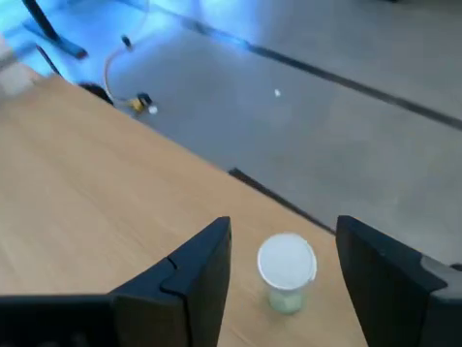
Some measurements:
### In this image, is the pale-green white-capped bottle at [286, 269] less than 60mm from the tips of the fingers? (Y/N)
Y.

